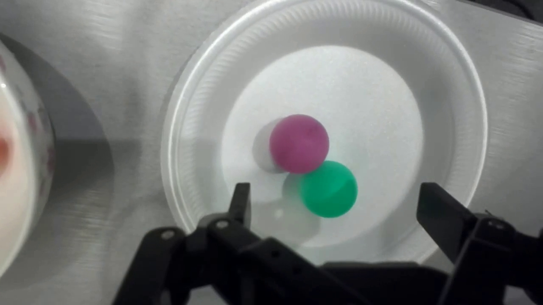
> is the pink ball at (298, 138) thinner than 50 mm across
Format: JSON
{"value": true}
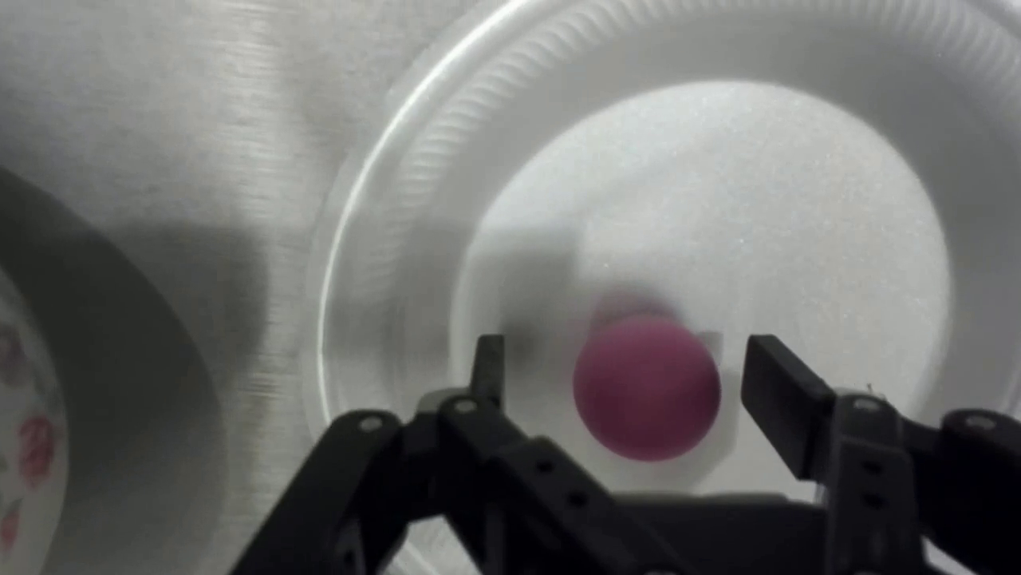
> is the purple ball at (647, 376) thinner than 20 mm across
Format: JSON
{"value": false}
